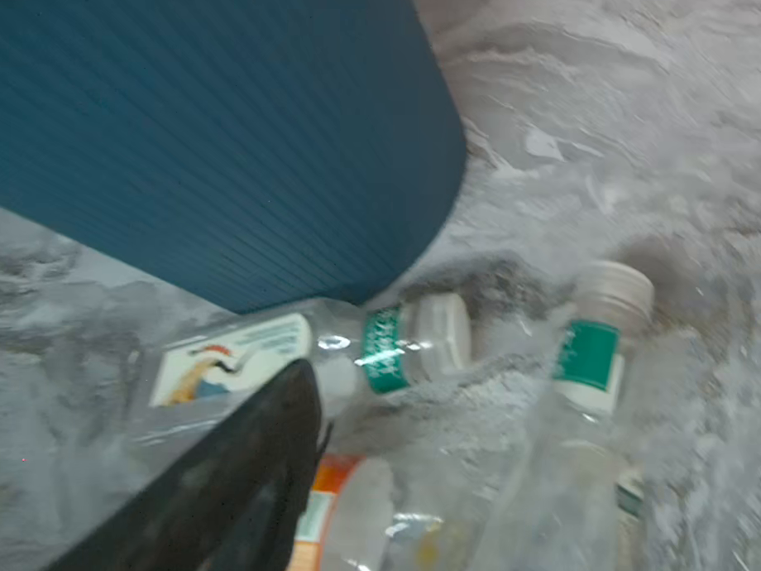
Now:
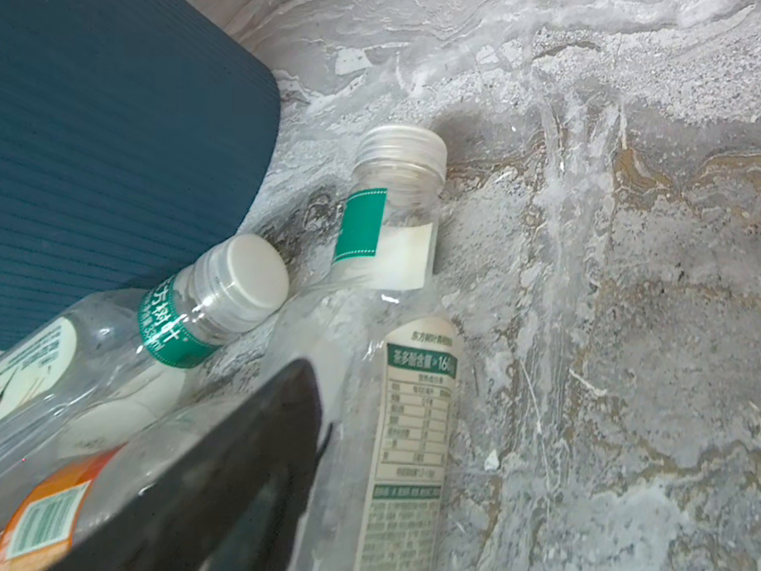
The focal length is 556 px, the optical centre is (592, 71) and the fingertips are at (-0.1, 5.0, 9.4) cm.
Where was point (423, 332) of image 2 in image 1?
[635, 478]
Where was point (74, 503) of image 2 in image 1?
[321, 509]
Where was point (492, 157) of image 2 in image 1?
[676, 310]
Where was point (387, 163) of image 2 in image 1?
[617, 302]
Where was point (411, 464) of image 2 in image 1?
out of view
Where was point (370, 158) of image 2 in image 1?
[602, 290]
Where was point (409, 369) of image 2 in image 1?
[624, 511]
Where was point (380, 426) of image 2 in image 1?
[610, 560]
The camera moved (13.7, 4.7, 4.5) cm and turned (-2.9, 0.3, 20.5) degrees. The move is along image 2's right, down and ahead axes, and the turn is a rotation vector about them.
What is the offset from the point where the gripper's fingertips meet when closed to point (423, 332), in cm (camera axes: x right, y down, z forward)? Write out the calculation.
Same point in image 1: (635, 478)
Lens distortion: small
With the camera's turn undone = (635, 478) rotated by (2.9, -0.3, -20.5) degrees = (761, 398)
Shift in x = 761 - 423 = 338 px
Pixels from centre = 761 - 592 = 169 px
Depth = (focal length * move right - pixels from centre * move ahead) / shift = (556 * 13.7 - 169 * 4.5) / 338 = (7617.2 - 760.5) / 338 = 6856.7 / 338 = 20.3 cm
Right of the camera ~ -6.2 cm
Down from the camera ~ 8.9 cm
From the fingertips = (right, down, depth) - fingertips = (-6.2, 8.9, 20.3) - (-0.1, 5.0, 9.4) = (-6.1, 3.9, 10.9) cm
Is that point where the fingertips would close? no
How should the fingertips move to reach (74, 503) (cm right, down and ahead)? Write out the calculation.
Same point in image 1: (321, 509)
Lens distortion: small
With the camera's turn undone = (321, 509) rotated by (2.9, -0.3, -20.5) degrees = (488, 530)
Shift in x = 488 - 74 = 414 px
Pixels from centre = 488 - 592 = -104 px
Depth = (focal length * move right - pixels from centre * move ahead) / shift = (556 * 13.7 - (-104) * 4.5) / 414 = (7617.2 - (-468)) / 414 = 8085.2 / 414 = 19.5 cm
Right of the camera ~ -18.2 cm
Down from the camera ~ 14.3 cm
From the fingertips = (right, down, depth) - fingertips = (-18.2, 14.3, 19.5) - (-0.1, 5.0, 9.4) = (-18.1, 9.3, 10.1) cm
Is that point where the fingertips would close? no
